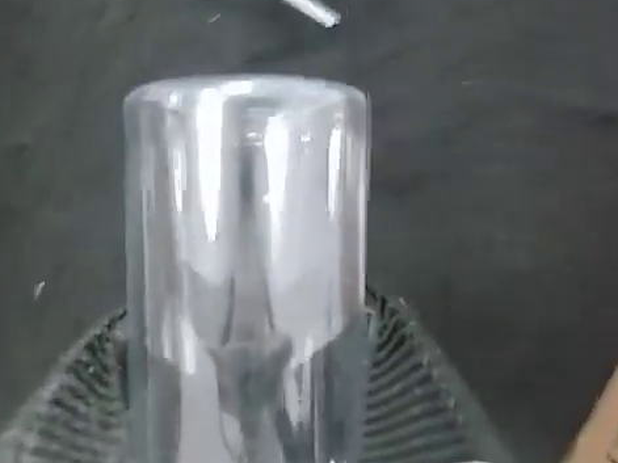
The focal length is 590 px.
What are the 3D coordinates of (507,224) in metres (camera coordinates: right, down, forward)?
(0.056, -0.002, 0.174)

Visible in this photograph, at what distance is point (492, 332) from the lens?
6.76 inches

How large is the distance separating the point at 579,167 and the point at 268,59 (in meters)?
0.095

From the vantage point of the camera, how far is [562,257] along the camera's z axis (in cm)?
17.5

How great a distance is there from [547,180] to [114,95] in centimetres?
12.5

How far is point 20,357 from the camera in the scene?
0.517 feet

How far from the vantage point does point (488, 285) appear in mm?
172

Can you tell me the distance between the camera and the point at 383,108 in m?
0.171

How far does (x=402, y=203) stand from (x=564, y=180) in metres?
0.048

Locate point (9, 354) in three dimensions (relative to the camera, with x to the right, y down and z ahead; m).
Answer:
(-0.081, 0.033, 0.157)

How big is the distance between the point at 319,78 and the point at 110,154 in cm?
6.2

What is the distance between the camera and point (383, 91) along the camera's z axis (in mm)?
171

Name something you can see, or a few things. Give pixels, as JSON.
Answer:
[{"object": "bottle", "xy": [246, 286]}]

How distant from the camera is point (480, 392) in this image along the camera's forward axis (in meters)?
0.171

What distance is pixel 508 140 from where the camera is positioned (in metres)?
0.175
